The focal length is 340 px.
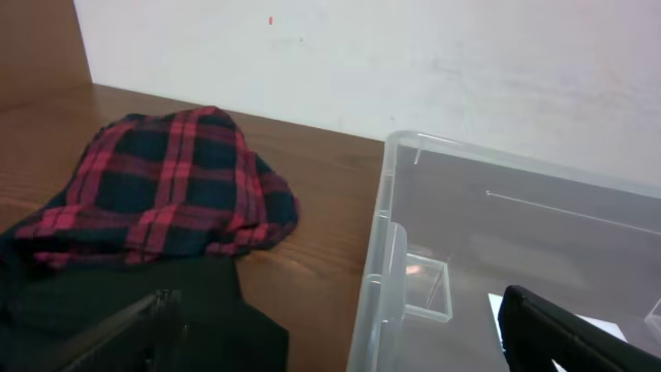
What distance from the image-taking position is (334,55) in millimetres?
553

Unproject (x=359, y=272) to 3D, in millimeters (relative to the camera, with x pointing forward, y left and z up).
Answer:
(336, -27, -85)

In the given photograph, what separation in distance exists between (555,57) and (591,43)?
0.159 feet

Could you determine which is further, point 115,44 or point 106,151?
point 115,44

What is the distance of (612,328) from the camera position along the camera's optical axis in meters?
0.322

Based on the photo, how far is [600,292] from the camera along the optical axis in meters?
0.342

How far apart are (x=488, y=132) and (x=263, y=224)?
1.429 ft

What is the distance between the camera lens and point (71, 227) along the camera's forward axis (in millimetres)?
266

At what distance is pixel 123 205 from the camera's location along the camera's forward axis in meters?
0.300

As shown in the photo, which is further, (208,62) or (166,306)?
(208,62)

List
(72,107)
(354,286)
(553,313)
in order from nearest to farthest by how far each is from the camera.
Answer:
(553,313)
(354,286)
(72,107)

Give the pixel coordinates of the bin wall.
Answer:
[387, 238]

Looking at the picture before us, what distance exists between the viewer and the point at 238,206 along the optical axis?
1.080 feet

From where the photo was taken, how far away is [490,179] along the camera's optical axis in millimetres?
292

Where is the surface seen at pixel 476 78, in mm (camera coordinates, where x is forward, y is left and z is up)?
(538, -232, 176)

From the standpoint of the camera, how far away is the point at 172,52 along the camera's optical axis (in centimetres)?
59.2

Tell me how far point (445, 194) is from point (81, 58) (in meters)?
0.699

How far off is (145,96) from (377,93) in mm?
438
